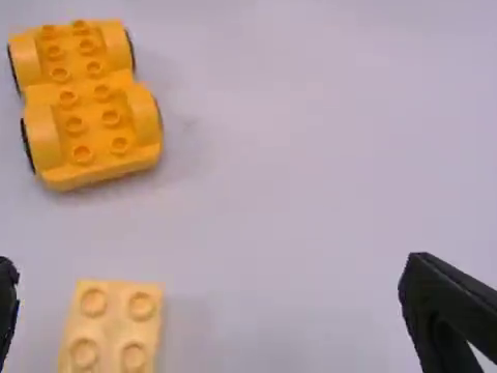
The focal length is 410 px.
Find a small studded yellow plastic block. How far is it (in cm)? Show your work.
Location: (112, 333)
Endpoints: (65, 326), (161, 326)
Size in the image = 161 − 65 = 96 px
True size ≈ 3.2 cm
Distance = focal length × true size ÷ size in the image = 410 × 3.2 ÷ 96 = 13.7 cm
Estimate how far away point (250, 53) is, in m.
0.263
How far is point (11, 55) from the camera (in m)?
0.191
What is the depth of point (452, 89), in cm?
27.4
